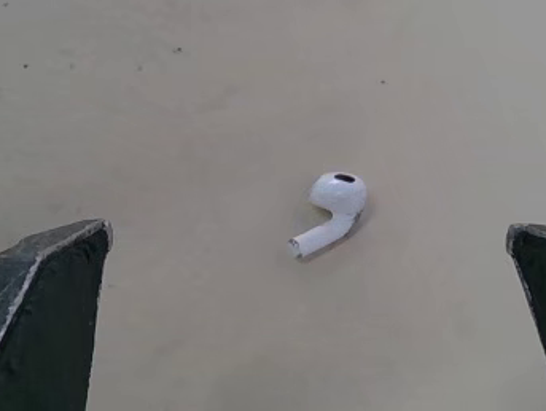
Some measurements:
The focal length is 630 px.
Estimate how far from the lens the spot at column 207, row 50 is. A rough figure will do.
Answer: 21 cm
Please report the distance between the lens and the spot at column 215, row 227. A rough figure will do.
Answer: 18 cm
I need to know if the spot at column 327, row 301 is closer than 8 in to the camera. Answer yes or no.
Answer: yes
